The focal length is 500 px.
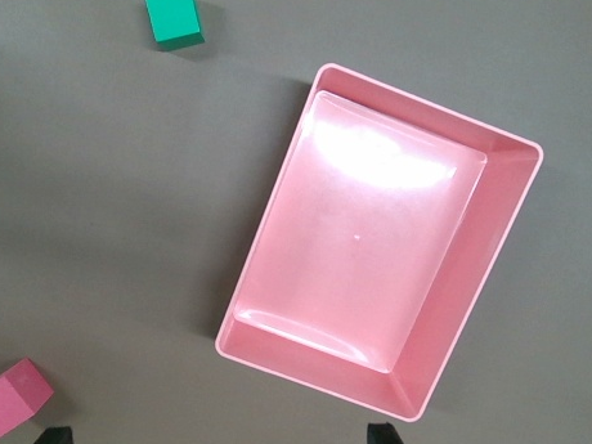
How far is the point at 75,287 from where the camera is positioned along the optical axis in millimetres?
611

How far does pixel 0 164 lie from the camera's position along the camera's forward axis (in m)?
0.584

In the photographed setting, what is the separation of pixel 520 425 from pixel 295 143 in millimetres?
480

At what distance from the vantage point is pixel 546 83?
60.5 centimetres

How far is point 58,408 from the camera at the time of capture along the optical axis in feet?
2.076

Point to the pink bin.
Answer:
(380, 242)

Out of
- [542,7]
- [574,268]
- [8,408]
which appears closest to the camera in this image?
[8,408]

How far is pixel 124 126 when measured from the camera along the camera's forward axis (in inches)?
23.11

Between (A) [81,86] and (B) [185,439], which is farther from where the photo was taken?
(B) [185,439]

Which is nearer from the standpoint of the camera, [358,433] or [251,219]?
[251,219]

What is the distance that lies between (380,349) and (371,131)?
0.273m

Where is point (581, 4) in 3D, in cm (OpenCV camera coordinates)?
(31.6, -24.2, 59.5)

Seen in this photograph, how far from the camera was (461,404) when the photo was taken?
0.659 m

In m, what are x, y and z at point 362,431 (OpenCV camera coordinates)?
(0.088, 0.280, 0.658)

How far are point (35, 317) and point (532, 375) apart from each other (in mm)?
649

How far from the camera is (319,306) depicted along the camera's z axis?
631 millimetres

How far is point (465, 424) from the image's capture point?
663 millimetres

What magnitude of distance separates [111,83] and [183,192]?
0.501 feet
